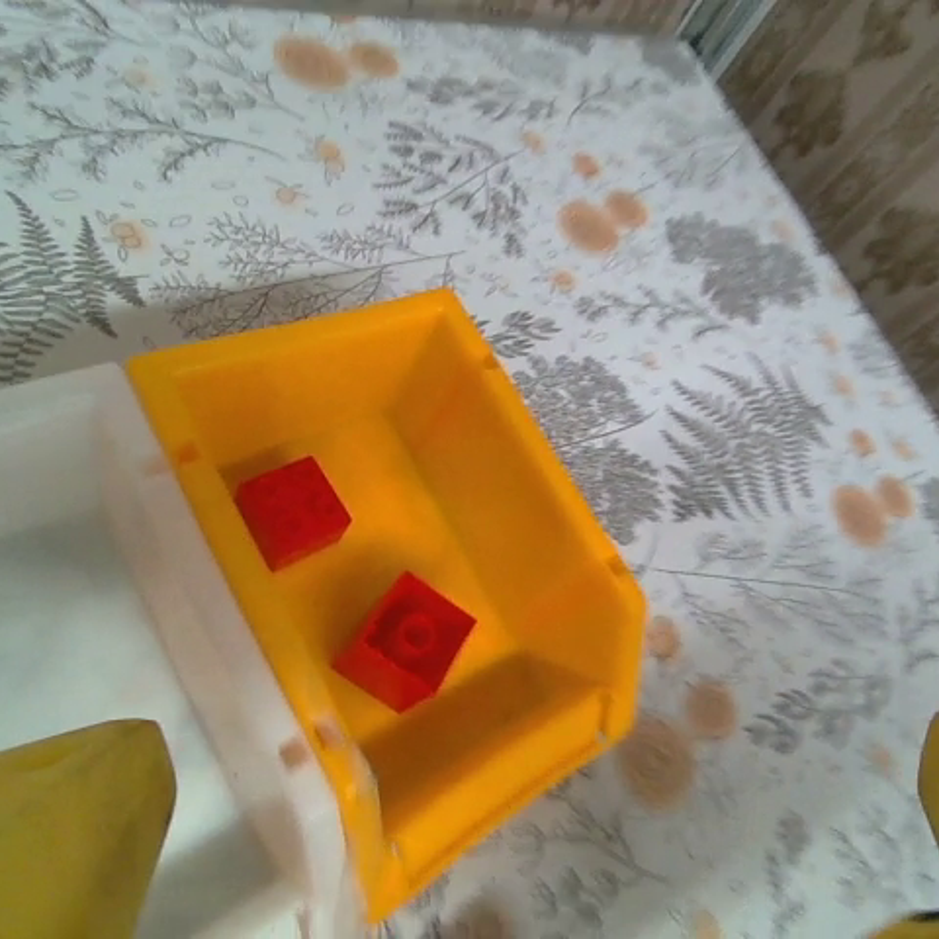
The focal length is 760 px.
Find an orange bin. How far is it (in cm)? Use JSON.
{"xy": [392, 392], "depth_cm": 32.0}
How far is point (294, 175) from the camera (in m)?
0.382
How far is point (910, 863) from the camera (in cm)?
36.2
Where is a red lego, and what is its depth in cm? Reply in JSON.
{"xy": [409, 640], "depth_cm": 26.3}
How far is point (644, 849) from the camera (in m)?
0.308
